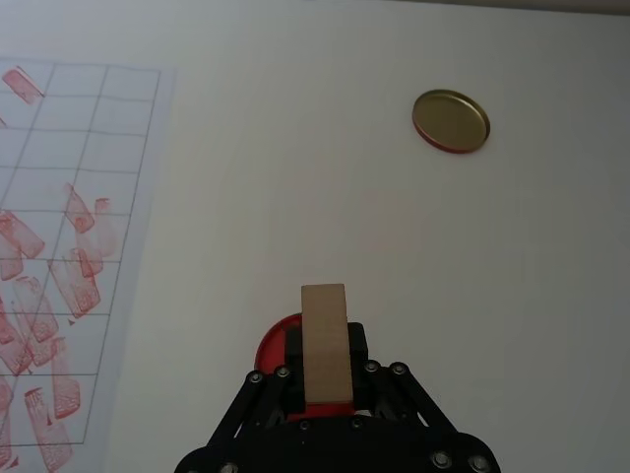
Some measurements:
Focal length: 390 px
Input: What is the direct line distance between the gold disc near (452, 120) and point (35, 154) (centimetres)? Leave out the unit.
Output: 32.6
Input: How much is the distance from point (26, 377) to the stamp near (325, 340) (centimetres)? Leave out the unit.
Output: 18.6
Input: Quick one: how much further out is point (26, 377) than the stamp near (325, 340) (centimetres)? Leave out the unit.
Output: 6.1
Input: What's the as-the-crow-flies distance from point (438, 254) to point (50, 279) (centimetres)? Leave out the unit.
Output: 26.2
Input: Say the depth of the gold disc near (452, 120). Use centimetres. Leave out the unit.
Output: 34.1
